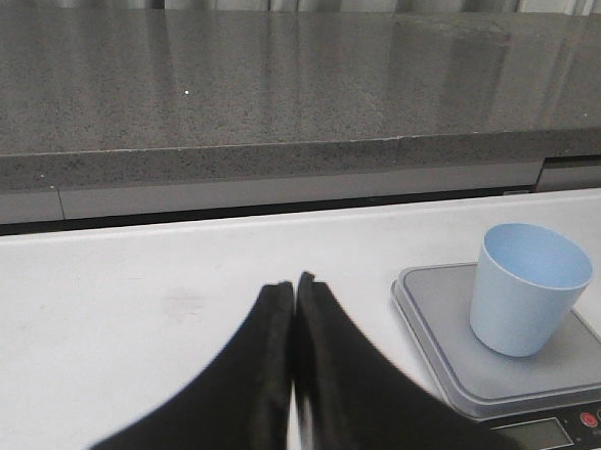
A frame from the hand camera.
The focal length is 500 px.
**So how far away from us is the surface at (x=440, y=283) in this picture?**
46.2 centimetres

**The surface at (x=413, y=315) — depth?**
43.5 centimetres

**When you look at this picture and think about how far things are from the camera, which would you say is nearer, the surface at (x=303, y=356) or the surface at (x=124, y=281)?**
the surface at (x=303, y=356)

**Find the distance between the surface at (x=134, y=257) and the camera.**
52.1 centimetres

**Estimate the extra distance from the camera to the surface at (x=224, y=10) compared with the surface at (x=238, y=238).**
48.1 centimetres

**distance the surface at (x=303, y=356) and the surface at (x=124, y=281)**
42.6 centimetres

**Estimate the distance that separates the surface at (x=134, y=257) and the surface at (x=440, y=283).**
30.5 centimetres

